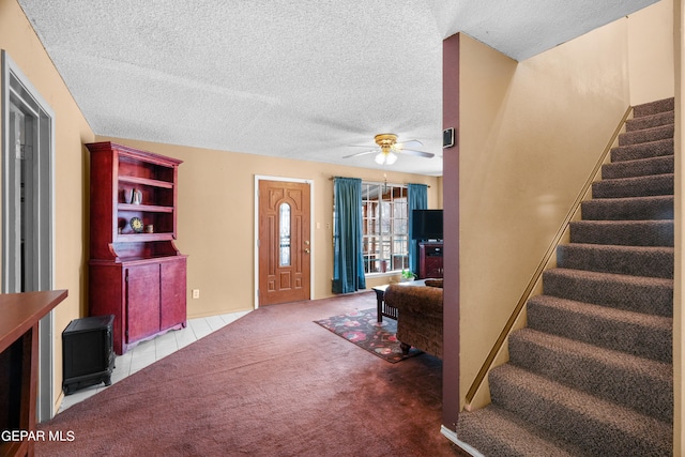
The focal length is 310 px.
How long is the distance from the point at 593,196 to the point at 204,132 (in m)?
4.16

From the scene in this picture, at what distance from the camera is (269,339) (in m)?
3.60

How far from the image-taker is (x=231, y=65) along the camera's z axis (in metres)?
2.25

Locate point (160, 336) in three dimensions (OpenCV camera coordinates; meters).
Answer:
(-2.16, 1.28, 3.71)

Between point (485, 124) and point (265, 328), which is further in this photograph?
point (265, 328)

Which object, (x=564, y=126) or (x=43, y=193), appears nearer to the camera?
(x=43, y=193)

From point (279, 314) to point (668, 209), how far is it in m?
4.30

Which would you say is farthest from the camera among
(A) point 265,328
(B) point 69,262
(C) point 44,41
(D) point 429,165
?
(D) point 429,165

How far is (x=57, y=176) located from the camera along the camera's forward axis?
2.31 m

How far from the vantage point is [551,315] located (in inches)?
83.5

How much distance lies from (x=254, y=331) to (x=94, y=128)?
3028 millimetres

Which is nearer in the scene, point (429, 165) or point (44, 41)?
point (44, 41)

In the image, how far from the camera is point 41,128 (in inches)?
82.8

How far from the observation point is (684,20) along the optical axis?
121 centimetres

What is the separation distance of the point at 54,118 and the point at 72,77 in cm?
42

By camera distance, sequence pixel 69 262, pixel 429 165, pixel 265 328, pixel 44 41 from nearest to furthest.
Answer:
pixel 44 41 < pixel 69 262 < pixel 265 328 < pixel 429 165

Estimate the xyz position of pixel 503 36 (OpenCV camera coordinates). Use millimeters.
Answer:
(1012, -1204, 1973)

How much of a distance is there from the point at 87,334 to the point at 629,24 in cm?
664

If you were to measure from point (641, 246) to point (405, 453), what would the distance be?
218cm

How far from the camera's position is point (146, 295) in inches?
132

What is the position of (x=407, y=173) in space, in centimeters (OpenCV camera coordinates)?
(142, -120, 689)

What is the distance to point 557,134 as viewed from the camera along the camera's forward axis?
2.59m

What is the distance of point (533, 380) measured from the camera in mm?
1868
